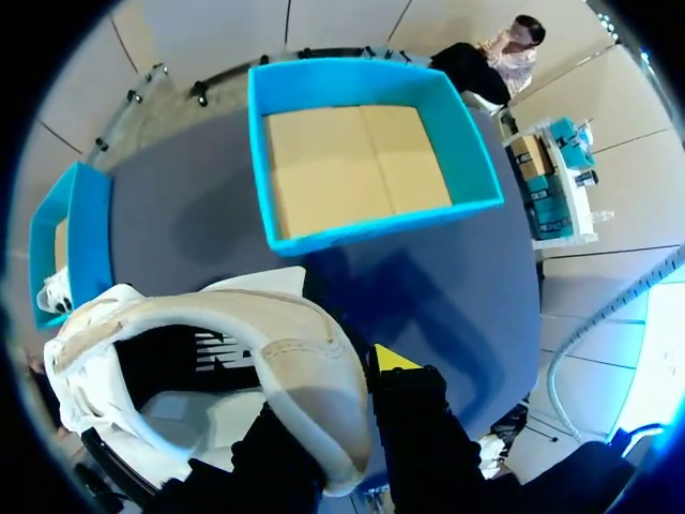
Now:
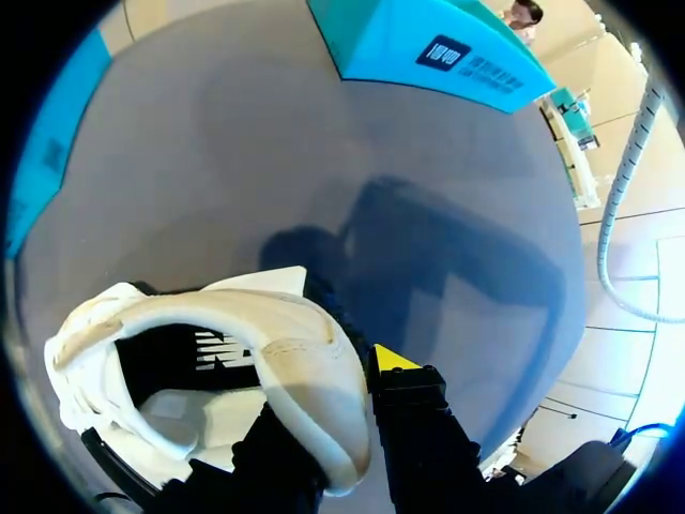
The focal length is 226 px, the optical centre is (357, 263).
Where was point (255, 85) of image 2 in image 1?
[229, 271]
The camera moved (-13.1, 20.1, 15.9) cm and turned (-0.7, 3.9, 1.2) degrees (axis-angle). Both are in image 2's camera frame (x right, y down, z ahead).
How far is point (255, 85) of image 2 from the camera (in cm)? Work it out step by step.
Same point in image 1: (229, 271)
Lens distortion: too large to triangulate
Estimated depth ~ 16.3 cm
